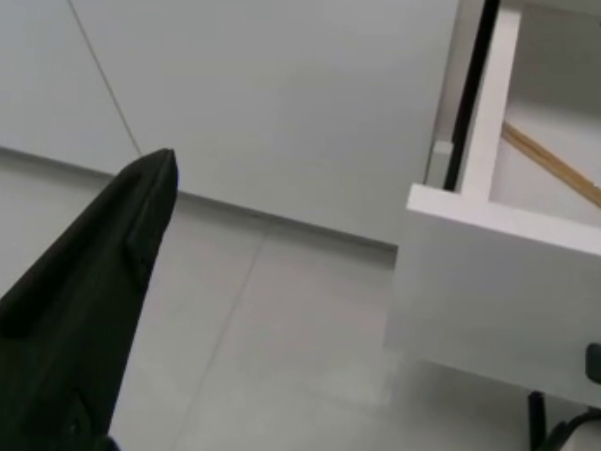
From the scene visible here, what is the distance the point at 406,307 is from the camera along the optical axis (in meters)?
0.38

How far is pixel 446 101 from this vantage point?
516 mm

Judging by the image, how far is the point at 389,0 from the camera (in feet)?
1.46

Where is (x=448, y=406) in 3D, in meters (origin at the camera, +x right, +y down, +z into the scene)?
(0.199, 0.242, 0.752)

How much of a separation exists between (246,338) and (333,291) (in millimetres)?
142

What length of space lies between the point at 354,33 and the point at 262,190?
12.30 inches

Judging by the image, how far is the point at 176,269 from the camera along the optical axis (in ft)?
2.92

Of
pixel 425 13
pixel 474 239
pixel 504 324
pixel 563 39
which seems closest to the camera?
pixel 474 239

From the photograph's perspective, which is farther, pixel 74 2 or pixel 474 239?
pixel 74 2

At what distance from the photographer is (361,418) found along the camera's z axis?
750 millimetres

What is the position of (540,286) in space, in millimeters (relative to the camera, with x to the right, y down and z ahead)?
(137, 35, 313)

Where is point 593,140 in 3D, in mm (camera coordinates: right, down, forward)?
(281, -82, 516)

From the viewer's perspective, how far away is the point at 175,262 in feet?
2.94

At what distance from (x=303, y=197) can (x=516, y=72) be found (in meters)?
0.31

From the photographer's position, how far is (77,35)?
2.029 feet

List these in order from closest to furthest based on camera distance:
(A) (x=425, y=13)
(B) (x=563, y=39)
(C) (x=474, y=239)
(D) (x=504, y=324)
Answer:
(C) (x=474, y=239) < (D) (x=504, y=324) < (A) (x=425, y=13) < (B) (x=563, y=39)

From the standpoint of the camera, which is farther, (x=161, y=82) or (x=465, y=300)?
(x=161, y=82)

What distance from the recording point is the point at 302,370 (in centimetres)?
79.1

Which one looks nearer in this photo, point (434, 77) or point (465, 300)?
point (465, 300)

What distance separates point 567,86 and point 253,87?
0.32 m

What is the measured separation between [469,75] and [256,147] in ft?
0.92

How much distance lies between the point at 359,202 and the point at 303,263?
0.681ft

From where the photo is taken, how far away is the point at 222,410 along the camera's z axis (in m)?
0.77
